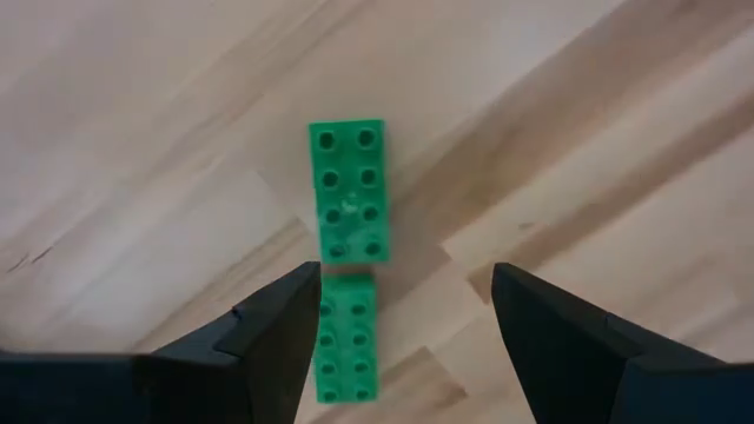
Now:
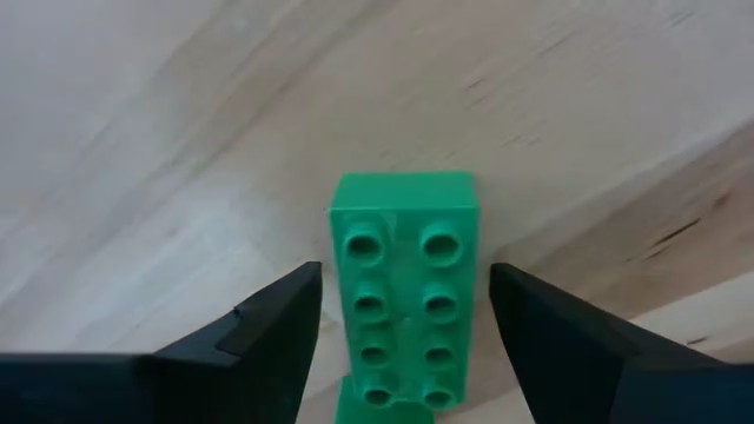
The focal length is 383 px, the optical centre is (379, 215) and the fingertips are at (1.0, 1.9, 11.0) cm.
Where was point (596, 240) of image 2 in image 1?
[454, 159]
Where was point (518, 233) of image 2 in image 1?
[410, 157]
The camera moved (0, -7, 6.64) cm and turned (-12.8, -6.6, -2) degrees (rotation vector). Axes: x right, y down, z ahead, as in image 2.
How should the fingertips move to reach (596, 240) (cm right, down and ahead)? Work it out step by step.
Same point in image 1: (454, 159)
Lens distortion: small
Corrected for the turn = (454, 159) rotated by (12.8, 6.6, 2) degrees = (511, 67)
Shift in y = 67 − 240 = -173 px
Pixels from centre = 67 − 215 = -148 px
Depth = (focal length × move down − pixels from centre × move ahead) / shift = (383 × (-7) − (-148) × 6.64) / (-173) = (-2681 − (-982.72)) / (-173) = -1698.28 / (-173) = 9.8 cm
Right of the camera = (x − centre x) × depth / focal length = (596 − 379) × 9.8 / 383 = 5.6 cm
Down from the camera = (y − centre y) × depth / focal length = (240 − 215) × 9.8 / 383 = 0.6 cm
From the fingertips = (right, down, depth) − fingertips = (5.6, 0.6, 9.8) − (1.0, 1.9, 11.0) = (4.6, -1.3, -1.2) cm
Between the fingers? maybe
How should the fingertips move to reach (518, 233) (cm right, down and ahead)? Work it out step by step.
Same point in image 1: (410, 157)
Lens distortion: small
Corrected for the turn = (410, 157) rotated by (12.8, 6.6, 2) degrees = (462, 65)
Shift in y = 65 − 233 = -168 px
Pixels from centre = 65 − 215 = -150 px
Depth = (focal length × move down − pixels from centre × move ahead) / shift = (383 × (-7) − (-150) × 6.64) / (-168) = (-2681 − (-996)) / (-168) = -1685 / (-168) = 10.0 cm
Right of the camera = (x − centre x) × depth / focal length = (518 − 379) × 10.0 / 383 = 3.6 cm
Down from the camera = (y − centre y) × depth / focal length = (233 − 215) × 10.0 / 383 = 0.5 cm
From the fingertips = (right, down, depth) − fingertips = (3.6, 0.5, 10.0) − (1.0, 1.9, 11.0) = (2.6, -1.4, -1.0) cm
Between the fingers? maybe
